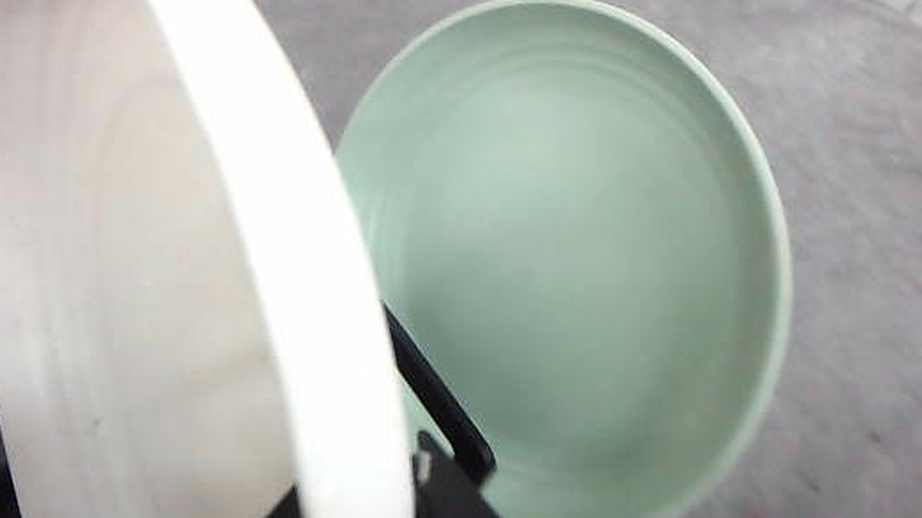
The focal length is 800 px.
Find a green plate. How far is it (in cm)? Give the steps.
Pixel: (587, 254)
Edge pixels: (463, 11), (707, 486)
Apparent span = √((707 - 463)² + (486 - 11)²) = 534 px
Real span ≈ 18.4 cm
Depth = focal length × real span / apparent span = 800 × 18.4 / 534 = 27.6 cm
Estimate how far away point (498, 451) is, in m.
0.317
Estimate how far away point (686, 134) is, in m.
0.262
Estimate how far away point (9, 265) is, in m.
0.233
